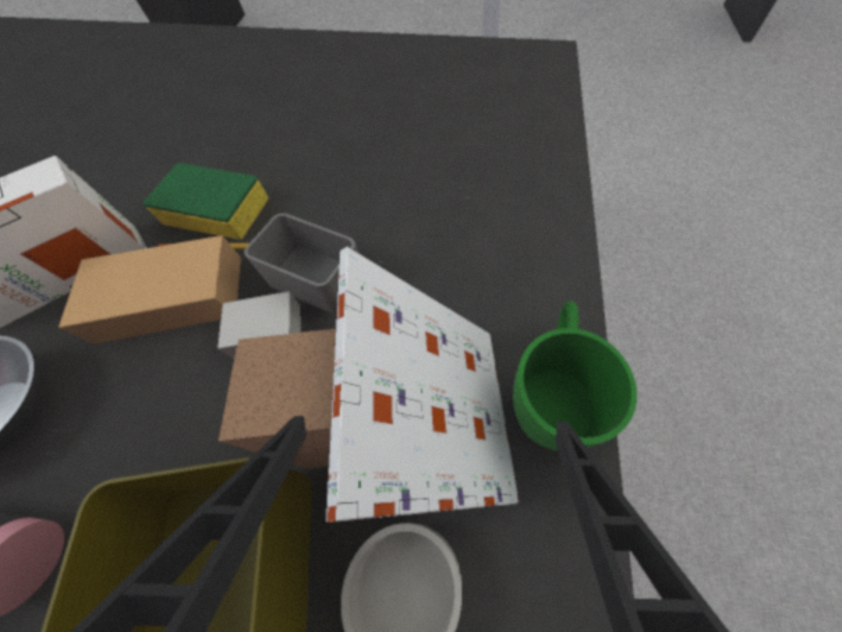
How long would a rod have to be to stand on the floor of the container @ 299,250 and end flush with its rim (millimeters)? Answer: 55 mm
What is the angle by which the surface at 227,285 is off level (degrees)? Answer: 90 deg
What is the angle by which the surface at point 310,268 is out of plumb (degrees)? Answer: 90 deg
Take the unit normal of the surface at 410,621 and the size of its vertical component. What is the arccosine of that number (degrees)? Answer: 0 deg
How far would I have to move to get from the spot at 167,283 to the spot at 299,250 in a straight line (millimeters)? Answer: 130 mm
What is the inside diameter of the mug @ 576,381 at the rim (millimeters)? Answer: 80 mm
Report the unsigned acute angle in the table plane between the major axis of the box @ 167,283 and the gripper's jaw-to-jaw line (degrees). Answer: 14 deg
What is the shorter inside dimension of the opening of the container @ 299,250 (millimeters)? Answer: 57 mm
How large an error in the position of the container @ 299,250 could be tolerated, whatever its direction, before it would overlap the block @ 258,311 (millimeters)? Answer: 6 mm
